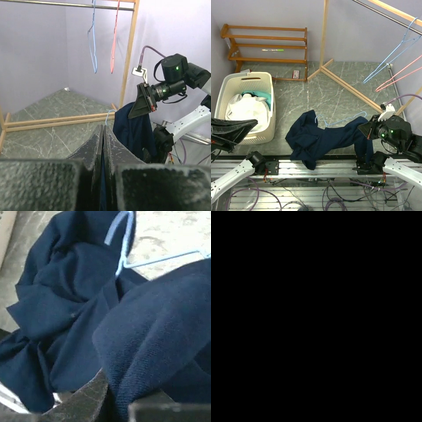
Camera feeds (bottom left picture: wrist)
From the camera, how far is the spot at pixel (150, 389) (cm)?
9.6
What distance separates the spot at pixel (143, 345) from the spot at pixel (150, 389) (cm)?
1.6
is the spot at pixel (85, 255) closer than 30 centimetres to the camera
no
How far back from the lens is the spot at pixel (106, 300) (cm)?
39.8
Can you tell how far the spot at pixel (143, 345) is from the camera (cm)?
10.5
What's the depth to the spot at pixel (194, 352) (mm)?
114
